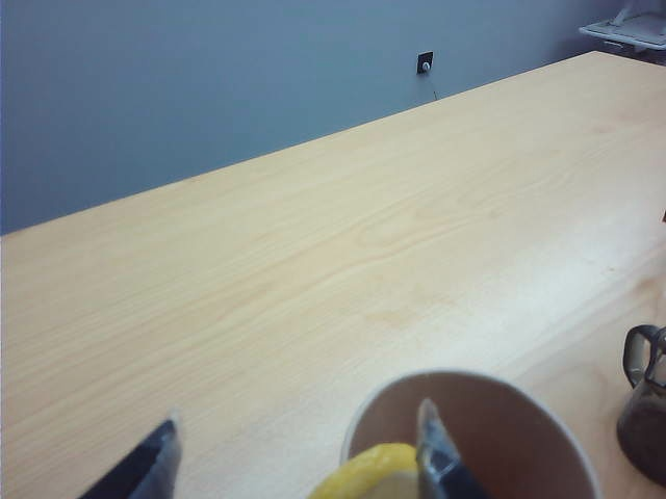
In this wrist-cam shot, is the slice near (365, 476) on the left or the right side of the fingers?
right
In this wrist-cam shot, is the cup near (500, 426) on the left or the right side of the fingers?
right
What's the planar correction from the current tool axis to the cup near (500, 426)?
right 2.6 in and down 2.3 in
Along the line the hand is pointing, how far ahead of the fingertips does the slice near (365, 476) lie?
0.3 in
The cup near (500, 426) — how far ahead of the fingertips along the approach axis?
2.1 in
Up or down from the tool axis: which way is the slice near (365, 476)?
down
